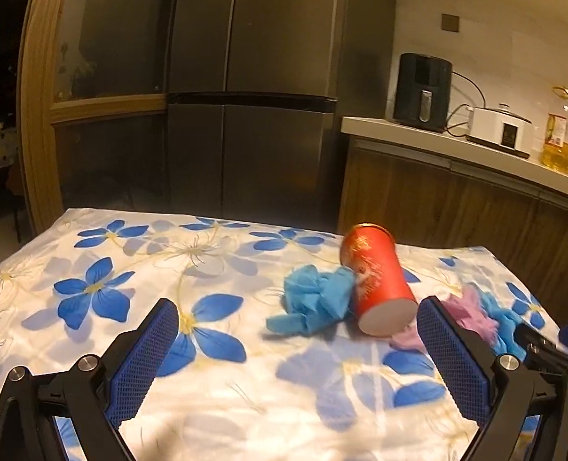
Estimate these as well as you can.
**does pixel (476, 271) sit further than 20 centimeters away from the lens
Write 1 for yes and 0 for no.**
1

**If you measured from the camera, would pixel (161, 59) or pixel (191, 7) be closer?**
Pixel (191, 7)

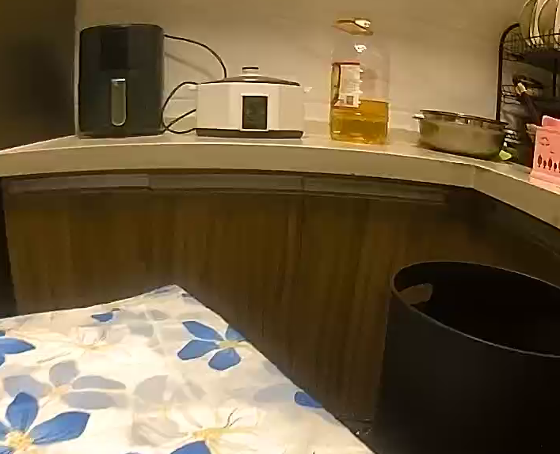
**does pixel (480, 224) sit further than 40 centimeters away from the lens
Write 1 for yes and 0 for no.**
1

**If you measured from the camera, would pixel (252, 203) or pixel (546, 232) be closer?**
Pixel (546, 232)

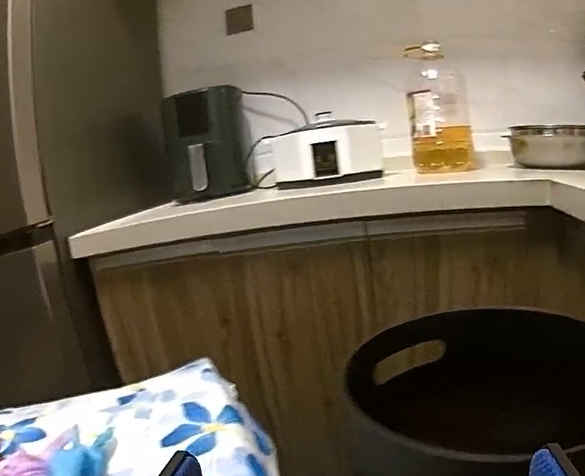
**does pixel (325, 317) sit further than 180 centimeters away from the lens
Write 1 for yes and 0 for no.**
0

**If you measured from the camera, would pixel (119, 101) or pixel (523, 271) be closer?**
Pixel (523, 271)

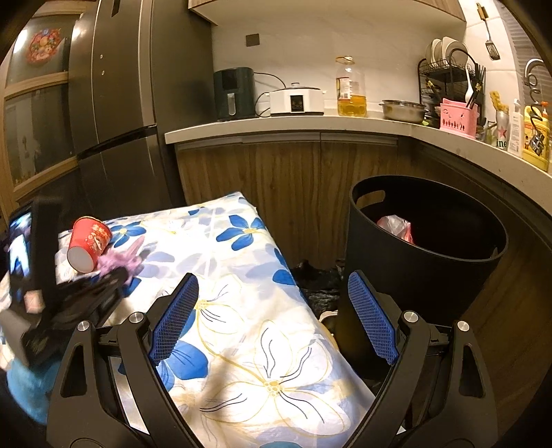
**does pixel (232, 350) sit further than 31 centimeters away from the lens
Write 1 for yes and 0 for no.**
0

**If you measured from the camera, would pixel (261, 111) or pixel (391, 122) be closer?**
Pixel (391, 122)

